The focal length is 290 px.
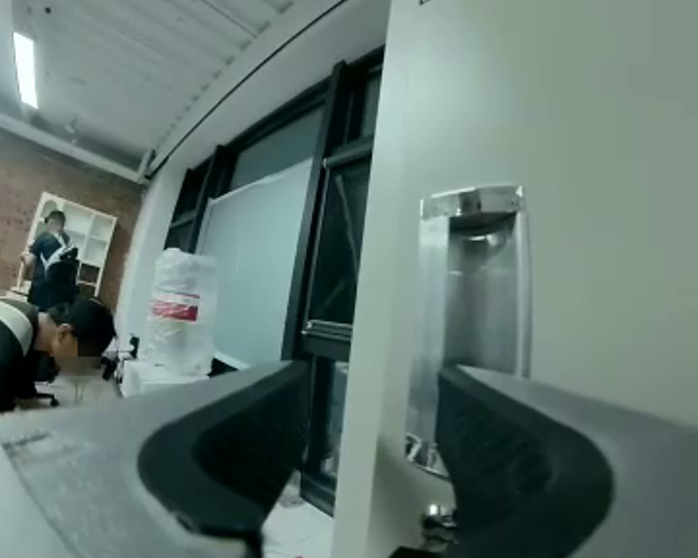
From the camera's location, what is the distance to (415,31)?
6.40 inches

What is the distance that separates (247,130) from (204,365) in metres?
2.079

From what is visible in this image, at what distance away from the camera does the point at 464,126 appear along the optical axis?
0.128 meters

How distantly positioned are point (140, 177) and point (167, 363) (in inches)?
151.70

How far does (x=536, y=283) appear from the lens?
110mm

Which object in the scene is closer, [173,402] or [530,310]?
[173,402]

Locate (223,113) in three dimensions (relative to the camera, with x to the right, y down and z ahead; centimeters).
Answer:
(-111.3, -137.6, 217.0)

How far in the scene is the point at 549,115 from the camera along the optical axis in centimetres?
10.1

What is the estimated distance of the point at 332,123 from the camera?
1434mm

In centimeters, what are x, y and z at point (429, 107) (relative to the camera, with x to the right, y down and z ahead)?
(4.6, -9.8, 14.5)

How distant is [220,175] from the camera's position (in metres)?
2.712

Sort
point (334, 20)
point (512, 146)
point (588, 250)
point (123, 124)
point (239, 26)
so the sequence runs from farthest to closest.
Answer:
1. point (123, 124)
2. point (239, 26)
3. point (334, 20)
4. point (512, 146)
5. point (588, 250)

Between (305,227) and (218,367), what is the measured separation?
1.262 meters

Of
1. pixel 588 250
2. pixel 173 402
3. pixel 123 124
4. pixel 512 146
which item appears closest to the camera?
pixel 173 402

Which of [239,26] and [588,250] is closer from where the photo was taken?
[588,250]

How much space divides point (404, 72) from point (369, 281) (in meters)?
0.143

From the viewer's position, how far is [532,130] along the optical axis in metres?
0.111

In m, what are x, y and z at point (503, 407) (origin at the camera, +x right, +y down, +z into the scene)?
(0.041, 0.037, 0.074)

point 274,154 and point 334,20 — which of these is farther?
point 274,154

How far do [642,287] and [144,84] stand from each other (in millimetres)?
3470

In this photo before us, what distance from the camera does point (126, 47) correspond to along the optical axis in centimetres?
166.4

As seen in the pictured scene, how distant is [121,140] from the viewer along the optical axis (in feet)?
10.611

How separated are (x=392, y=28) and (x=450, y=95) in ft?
0.370
